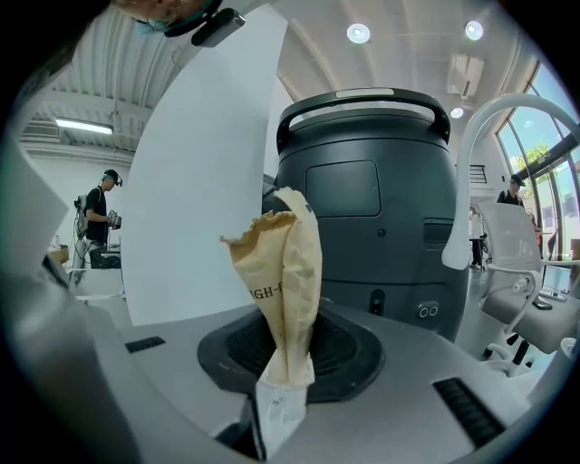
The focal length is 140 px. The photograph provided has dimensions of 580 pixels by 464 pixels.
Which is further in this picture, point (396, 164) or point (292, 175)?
point (292, 175)

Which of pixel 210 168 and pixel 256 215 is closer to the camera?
pixel 210 168

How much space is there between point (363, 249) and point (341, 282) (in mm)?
80

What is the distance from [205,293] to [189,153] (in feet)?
0.745

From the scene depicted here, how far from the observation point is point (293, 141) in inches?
13.42

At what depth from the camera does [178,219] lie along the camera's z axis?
0.165 metres

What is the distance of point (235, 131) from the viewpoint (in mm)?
234

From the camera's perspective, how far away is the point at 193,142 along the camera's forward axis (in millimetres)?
170

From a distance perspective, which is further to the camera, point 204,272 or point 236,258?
point 204,272

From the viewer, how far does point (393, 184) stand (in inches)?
9.13

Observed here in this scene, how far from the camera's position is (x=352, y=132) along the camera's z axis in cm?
26.7

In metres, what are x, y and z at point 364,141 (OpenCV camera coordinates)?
(0.164, -0.206, 0.256)

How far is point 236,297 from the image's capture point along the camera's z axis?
24.4 cm

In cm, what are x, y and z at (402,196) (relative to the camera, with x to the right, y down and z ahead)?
(22.0, -7.2, 22.5)

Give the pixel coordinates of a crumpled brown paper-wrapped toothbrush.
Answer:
(285,271)

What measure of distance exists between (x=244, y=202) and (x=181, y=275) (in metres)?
0.171

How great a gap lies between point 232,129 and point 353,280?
0.392 meters

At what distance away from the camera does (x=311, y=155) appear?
30.7 cm
